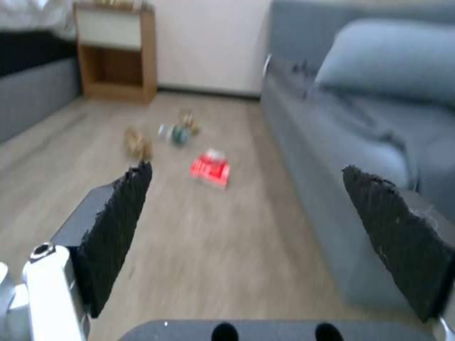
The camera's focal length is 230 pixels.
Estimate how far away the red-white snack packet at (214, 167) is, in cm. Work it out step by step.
True span ~ 15.2 cm
Edge pixels: (194, 160), (229, 173)
Span in the image = sqrt((229 - 194)**2 + (173 - 160)**2) = 37 px
Distance = focal length * true span / span in the image = 230 * 15.2 / 37 = 94.5 cm
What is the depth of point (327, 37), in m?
1.56
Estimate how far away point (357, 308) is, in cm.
55.6
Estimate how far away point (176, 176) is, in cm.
91.9
